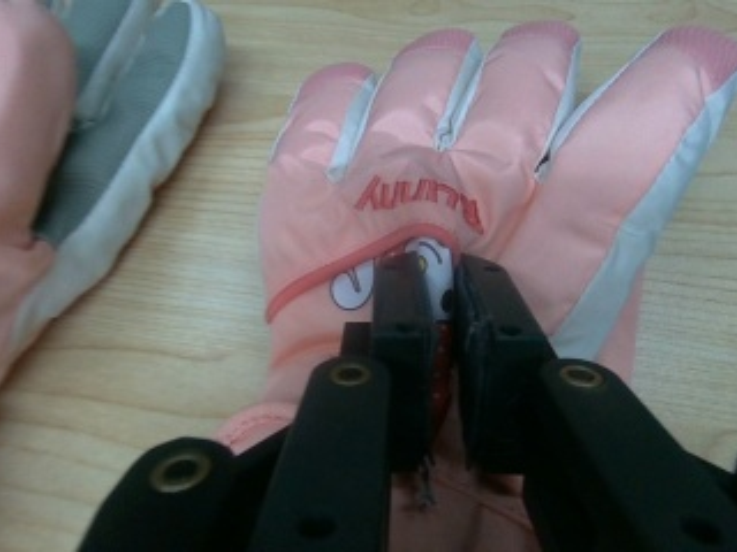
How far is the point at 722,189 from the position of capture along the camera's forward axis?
15.8 centimetres

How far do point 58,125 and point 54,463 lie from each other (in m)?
0.088

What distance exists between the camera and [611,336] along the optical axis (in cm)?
11.7

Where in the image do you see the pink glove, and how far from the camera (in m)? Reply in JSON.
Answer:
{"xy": [452, 173], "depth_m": 0.123}

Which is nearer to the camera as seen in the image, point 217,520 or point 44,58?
point 217,520

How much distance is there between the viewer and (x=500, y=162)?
0.122 metres

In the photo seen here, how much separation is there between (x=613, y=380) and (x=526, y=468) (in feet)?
0.065

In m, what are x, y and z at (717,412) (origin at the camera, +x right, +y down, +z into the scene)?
(0.094, 0.037, 0.131)

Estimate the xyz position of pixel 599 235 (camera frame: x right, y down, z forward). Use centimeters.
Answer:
(5.2, -0.9, 10.9)

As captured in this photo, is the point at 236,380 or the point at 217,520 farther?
the point at 236,380

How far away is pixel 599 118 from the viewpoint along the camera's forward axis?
0.119 metres

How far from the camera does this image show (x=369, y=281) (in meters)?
0.110

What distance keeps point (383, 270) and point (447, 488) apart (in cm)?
4.2

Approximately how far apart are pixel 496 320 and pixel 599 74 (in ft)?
0.479

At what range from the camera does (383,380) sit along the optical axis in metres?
0.069

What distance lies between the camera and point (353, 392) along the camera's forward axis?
0.220 feet

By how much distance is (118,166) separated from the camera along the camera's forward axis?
0.469ft

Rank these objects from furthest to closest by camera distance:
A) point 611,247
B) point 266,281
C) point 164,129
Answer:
point 164,129
point 266,281
point 611,247
